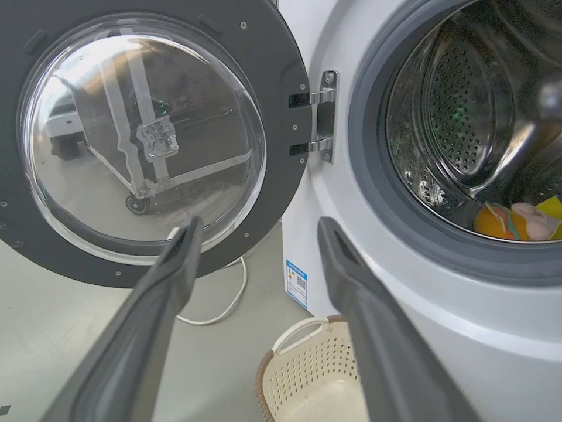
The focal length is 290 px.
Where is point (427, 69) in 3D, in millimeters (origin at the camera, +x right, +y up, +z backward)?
(334, 325, -679)

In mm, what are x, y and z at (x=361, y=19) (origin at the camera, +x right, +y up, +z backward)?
(102, 244, -368)

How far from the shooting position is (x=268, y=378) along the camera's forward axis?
467 mm

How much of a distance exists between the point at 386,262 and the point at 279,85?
31.5cm

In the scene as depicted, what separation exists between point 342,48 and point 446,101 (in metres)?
0.394

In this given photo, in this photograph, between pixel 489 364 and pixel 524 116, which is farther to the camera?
pixel 524 116

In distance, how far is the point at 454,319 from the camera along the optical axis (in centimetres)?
40.7

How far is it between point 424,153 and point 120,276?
695mm

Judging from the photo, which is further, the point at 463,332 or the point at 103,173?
the point at 463,332

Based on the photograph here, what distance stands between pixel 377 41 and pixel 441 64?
393mm

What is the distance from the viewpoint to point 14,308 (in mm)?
726

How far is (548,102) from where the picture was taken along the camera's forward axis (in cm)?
54.3

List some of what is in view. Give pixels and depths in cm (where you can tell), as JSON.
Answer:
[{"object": "door", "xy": [284, 64], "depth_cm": 37.8}, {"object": "white cable", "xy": [227, 310]}]

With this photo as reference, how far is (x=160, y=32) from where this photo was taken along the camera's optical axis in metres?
0.293

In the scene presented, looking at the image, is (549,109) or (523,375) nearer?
(523,375)

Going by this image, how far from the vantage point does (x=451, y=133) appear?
2.263 ft

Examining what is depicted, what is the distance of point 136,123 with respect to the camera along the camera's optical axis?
314mm

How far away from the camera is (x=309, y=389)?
1.817ft
